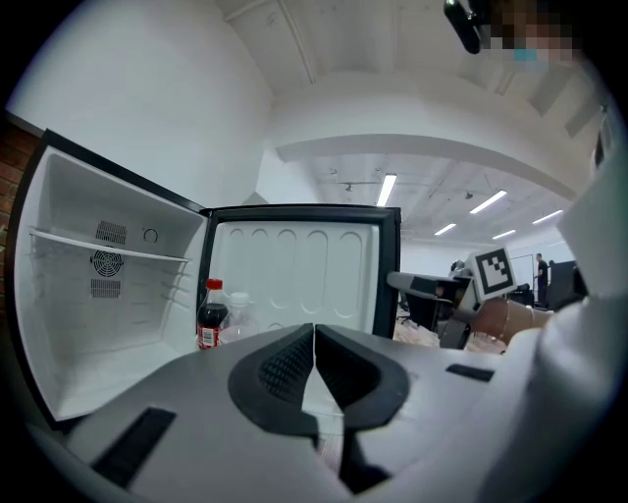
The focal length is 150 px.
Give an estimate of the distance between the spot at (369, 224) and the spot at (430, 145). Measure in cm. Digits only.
135.7
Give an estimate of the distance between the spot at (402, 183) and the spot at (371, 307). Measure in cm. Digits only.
367.5
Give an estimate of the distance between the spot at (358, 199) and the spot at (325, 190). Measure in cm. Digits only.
98.5
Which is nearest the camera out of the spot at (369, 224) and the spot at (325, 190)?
spot at (369, 224)
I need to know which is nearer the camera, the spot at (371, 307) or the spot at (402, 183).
spot at (371, 307)
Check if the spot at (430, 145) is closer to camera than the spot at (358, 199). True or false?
true
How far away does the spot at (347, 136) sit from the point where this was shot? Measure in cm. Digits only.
98.4
